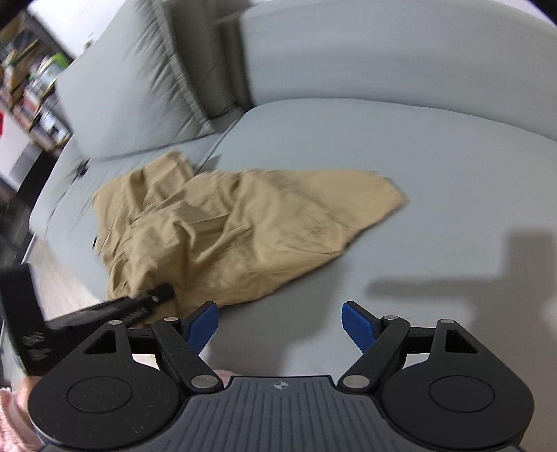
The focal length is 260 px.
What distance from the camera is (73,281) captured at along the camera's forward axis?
51.1 centimetres

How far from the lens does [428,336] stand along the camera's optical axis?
78mm

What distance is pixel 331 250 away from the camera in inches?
11.61

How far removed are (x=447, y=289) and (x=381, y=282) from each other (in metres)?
0.074

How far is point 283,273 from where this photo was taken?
11.58 inches

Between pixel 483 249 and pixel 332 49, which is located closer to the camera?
pixel 483 249

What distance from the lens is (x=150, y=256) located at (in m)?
0.300

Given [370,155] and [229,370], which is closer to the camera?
[229,370]

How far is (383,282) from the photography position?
0.838 ft

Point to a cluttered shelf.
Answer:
(27, 80)

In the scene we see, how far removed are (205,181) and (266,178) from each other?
3.97 inches

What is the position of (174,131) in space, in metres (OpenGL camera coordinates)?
(-0.266, 0.282, -0.566)

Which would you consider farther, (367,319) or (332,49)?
(332,49)

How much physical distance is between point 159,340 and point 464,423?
0.087 m

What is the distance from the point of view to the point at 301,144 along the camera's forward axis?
44.0cm

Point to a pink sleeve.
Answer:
(10, 417)

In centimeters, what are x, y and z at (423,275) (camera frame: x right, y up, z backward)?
(15.0, -3.2, -24.5)

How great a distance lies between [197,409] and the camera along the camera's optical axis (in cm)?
4.6

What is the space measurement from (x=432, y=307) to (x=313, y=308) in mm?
126
